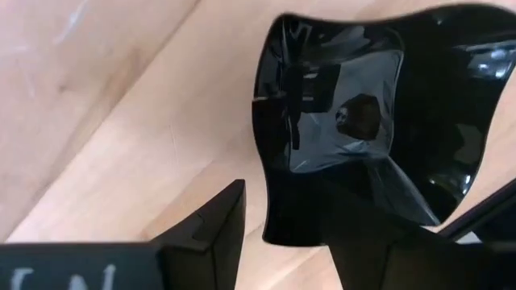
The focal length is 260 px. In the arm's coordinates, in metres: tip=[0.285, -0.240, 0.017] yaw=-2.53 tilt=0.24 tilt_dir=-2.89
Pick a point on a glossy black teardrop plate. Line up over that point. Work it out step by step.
Glossy black teardrop plate: pixel (379, 91)
Where the gripper would land: (284, 193)
Gap right in the picture: about 0.032 m
Gap up in the picture: about 0.042 m
Picture right, in the arm's axes = (cos(yaw), sin(yaw)) = (cos(-2.53), sin(-2.53)) = (-0.819, -0.574)
Picture up, in the arm's axes = (-sin(yaw), cos(yaw)) = (0.574, -0.819)
Move = gap right * picture right + gap up * picture up = 0.032 * (-0.819, -0.574) + 0.042 * (0.574, -0.819) = (-0.002, -0.053) m
New position = tip + move = (0.285, -0.240) + (-0.002, -0.053) = (0.283, -0.293) m
Length of the move = sqrt((-0.002)^2 + (-0.053)^2) = 0.053 m
Already lined up (within 0.02 m)? 0.053 >= 0.02, so no
